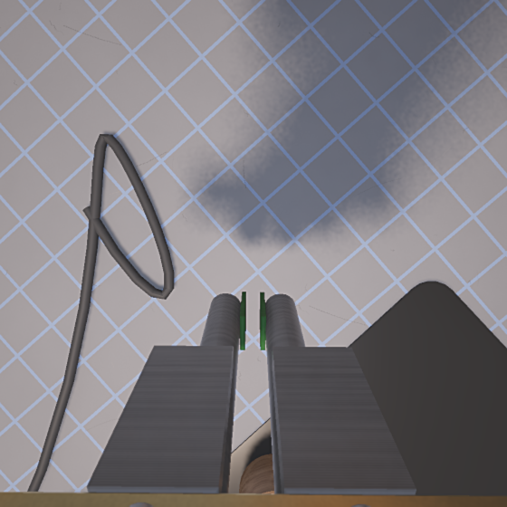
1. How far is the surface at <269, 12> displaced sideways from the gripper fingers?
right by 0.009 metres
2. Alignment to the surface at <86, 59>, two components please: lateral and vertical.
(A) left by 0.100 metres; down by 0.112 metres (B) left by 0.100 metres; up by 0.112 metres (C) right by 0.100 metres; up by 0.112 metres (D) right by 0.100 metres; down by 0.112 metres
B
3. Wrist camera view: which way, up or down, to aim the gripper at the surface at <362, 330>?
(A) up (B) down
B
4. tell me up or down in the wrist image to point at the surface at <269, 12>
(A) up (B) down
A
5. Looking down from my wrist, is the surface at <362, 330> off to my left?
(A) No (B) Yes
A
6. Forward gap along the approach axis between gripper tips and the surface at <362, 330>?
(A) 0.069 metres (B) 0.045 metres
B
